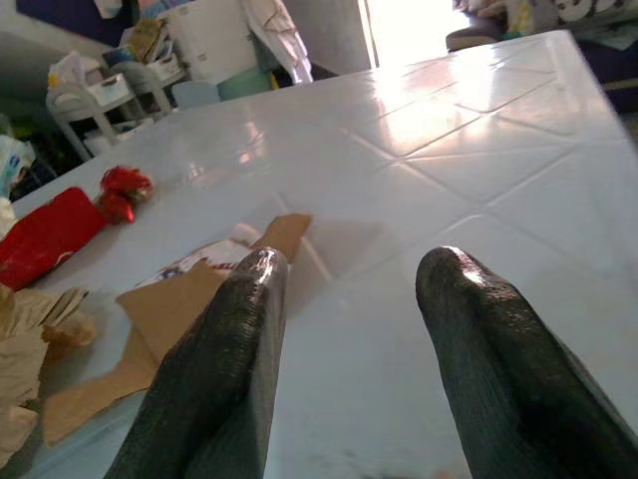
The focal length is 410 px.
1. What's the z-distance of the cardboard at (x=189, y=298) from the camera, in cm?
approximately 22.9cm
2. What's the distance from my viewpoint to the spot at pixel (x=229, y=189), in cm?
approximately 39.5cm
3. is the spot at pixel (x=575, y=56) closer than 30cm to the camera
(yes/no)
no
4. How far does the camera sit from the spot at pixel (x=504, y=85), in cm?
approximately 41.8cm
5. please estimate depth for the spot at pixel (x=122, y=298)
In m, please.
approximately 0.249m
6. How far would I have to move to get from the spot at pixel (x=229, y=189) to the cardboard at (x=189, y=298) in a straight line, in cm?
approximately 18.6cm
